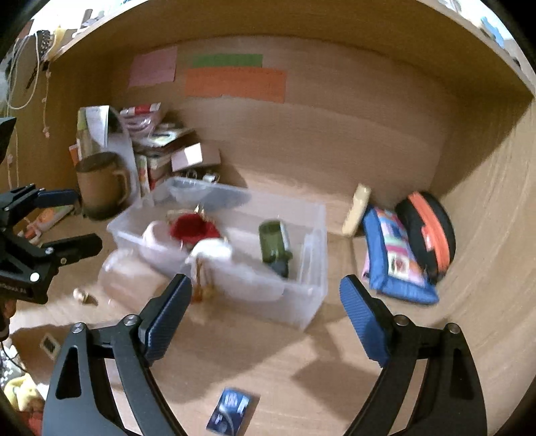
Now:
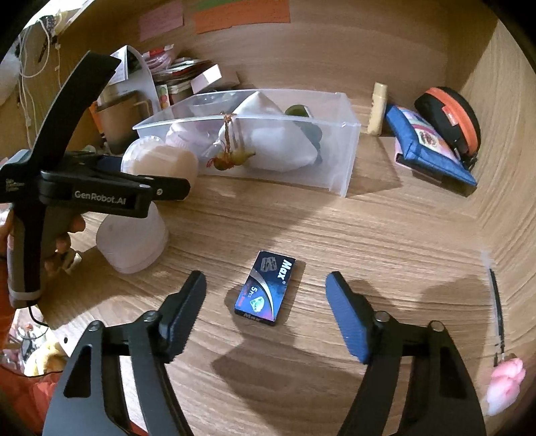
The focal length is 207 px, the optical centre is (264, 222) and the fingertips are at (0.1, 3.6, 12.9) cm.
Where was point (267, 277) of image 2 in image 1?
[229, 411]
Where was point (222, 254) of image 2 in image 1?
[189, 380]
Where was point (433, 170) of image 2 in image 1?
[396, 297]
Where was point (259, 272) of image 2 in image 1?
[224, 406]
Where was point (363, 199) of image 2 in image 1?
[320, 333]
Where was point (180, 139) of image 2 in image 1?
[152, 251]
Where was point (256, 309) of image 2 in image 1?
[222, 430]
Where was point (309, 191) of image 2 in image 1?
[272, 324]
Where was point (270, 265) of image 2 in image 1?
[232, 400]
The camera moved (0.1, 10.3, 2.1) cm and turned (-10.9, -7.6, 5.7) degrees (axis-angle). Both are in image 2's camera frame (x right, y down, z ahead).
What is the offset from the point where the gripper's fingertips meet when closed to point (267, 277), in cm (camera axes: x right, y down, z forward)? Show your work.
Same point in image 1: (229, 411)
Lens distortion: too large to triangulate
Estimated depth ≈ 13.3 cm
Right of the camera = (x - centre x) * depth / focal length = (267 - 264) * 13.3 / 207 = 0.2 cm
Down from the camera = (y - centre y) * depth / focal length = (277 - 222) * 13.3 / 207 = 3.5 cm
From the fingertips = (right, down, depth) - fingertips = (0.2, 3.5, 13.3) - (0.1, 3.6, 12.9) = (0.1, -0.1, 0.4) cm
Would closing now pinch that exact spot? yes
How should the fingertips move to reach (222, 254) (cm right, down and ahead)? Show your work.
Same point in image 1: (189, 380)
Lens distortion: too large to triangulate
Estimated depth ≈ 15.8 cm
Right of the camera = (x - centre x) * depth / focal length = (222 - 264) * 15.8 / 207 = -3.2 cm
Down from the camera = (y - centre y) * depth / focal length = (254 - 222) * 15.8 / 207 = 2.4 cm
From the fingertips = (right, down, depth) - fingertips = (-3.2, 2.4, 15.8) - (0.1, 3.6, 12.9) = (-3.3, -1.2, 2.9) cm
Would closing now pinch that exact spot? no
